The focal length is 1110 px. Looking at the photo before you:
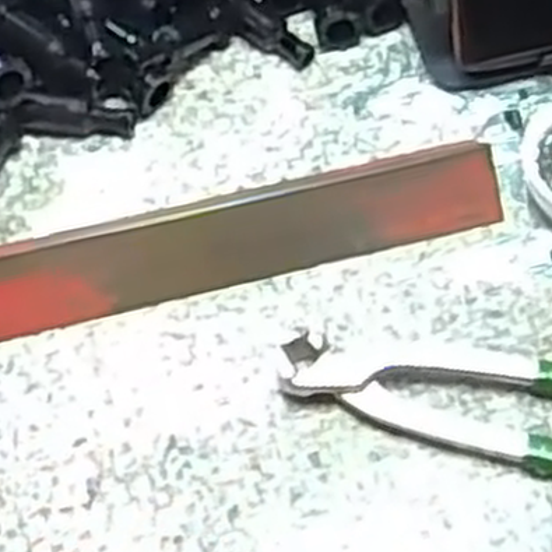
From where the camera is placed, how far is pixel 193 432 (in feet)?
1.514

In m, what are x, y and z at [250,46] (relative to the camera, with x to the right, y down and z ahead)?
(-0.013, -0.121, 0.580)

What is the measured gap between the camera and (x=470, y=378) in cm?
45.9

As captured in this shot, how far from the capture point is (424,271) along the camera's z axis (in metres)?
0.494

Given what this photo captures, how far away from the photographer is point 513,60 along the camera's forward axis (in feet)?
1.769

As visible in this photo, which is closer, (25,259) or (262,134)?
(25,259)

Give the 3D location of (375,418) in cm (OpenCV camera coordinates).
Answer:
(4.0, 5.7, 45.2)

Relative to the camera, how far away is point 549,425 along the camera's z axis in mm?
447

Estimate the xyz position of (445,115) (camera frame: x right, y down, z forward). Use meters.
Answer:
(0.084, -0.080, 0.543)

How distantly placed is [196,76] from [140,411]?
18.9cm

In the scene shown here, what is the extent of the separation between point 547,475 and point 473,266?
0.105 metres

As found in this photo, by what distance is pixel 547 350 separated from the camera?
466mm

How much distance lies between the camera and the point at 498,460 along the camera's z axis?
44.0 centimetres

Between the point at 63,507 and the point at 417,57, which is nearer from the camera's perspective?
the point at 63,507

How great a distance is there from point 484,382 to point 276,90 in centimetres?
19.4

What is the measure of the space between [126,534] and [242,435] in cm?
5.7

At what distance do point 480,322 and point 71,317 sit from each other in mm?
176

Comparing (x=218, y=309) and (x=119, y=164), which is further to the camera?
(x=119, y=164)

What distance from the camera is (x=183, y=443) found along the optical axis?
1.506 feet

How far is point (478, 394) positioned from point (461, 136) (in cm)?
14.1

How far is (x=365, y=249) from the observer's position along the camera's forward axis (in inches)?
19.84
